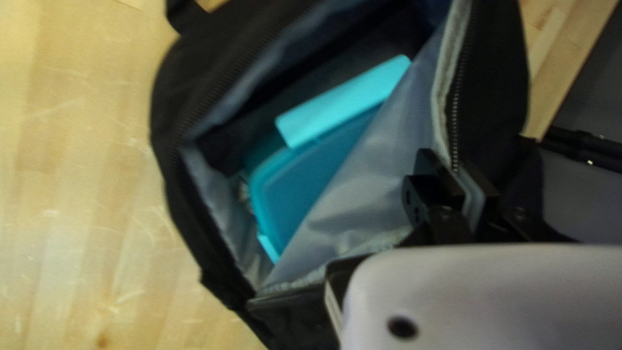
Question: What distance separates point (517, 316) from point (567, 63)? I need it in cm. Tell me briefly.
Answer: The Euclidean distance from point (517, 316) to point (567, 63) measures 49.1 centimeters.

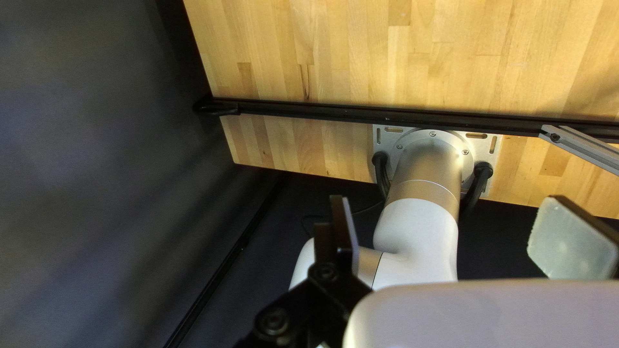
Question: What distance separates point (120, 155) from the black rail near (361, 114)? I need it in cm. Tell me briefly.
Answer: The Euclidean distance from point (120, 155) to the black rail near (361, 114) measures 45.3 centimeters.

